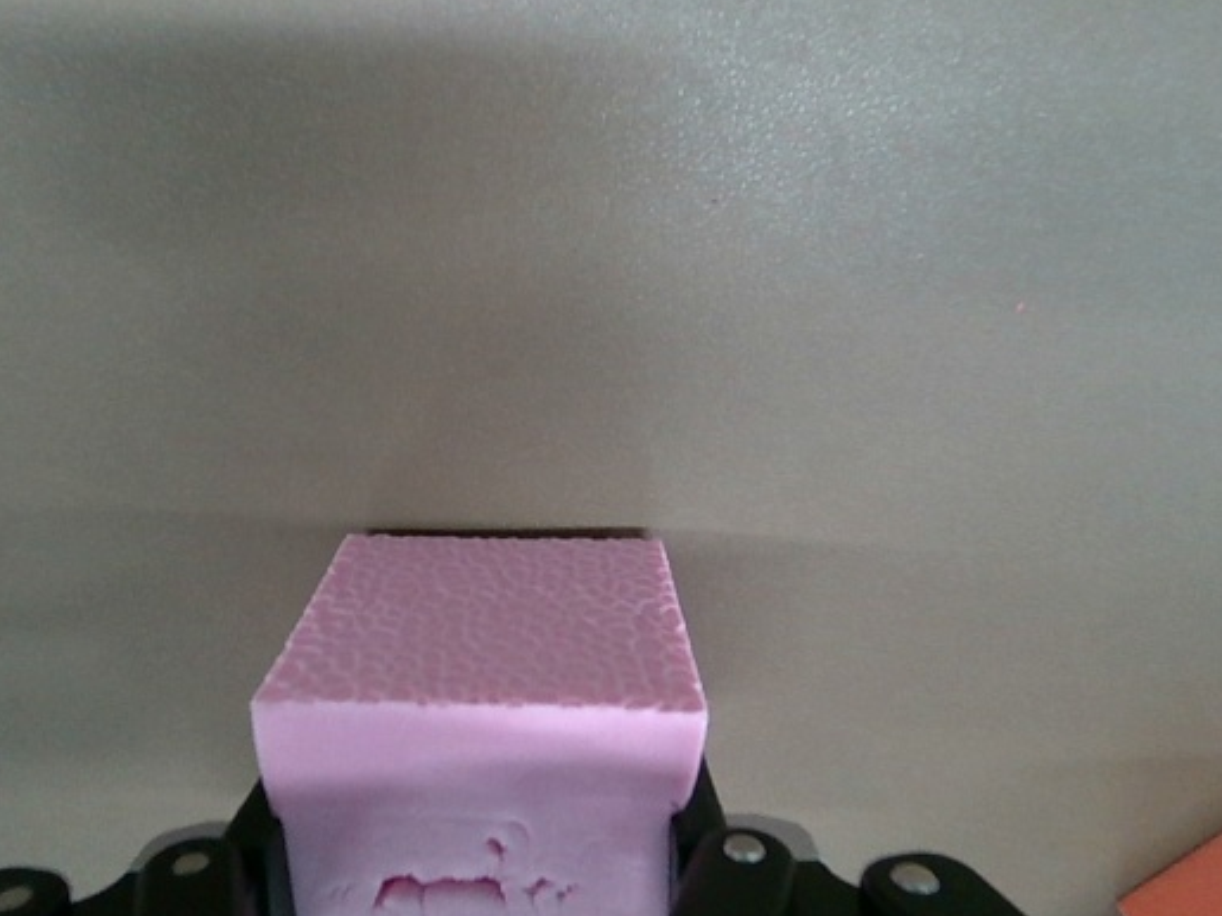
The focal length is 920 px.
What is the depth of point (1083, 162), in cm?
16.1
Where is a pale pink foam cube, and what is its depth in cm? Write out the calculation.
Position in the image: (480, 717)
Endpoints: (259, 766), (698, 766)
Size in pixels = 698 - 259 = 439 px
Real size ≈ 5.7 cm
Depth = focal length · real size / size in pixels = 920 · 5.7 / 439 = 11.9 cm
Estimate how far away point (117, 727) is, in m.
0.189
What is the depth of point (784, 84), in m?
0.155
